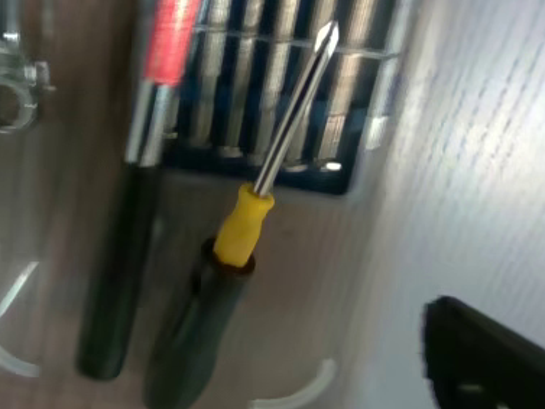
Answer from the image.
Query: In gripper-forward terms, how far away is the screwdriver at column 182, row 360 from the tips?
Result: 2.0 in
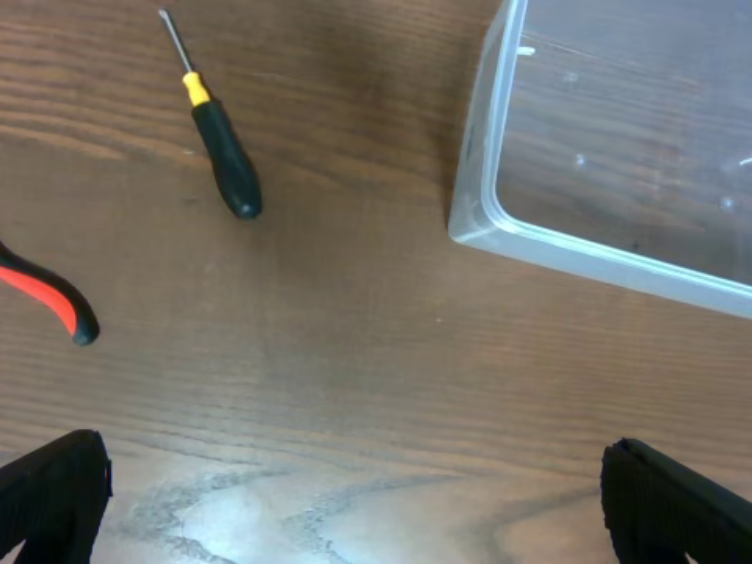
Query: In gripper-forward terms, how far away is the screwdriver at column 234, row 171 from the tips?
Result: 9.5 in
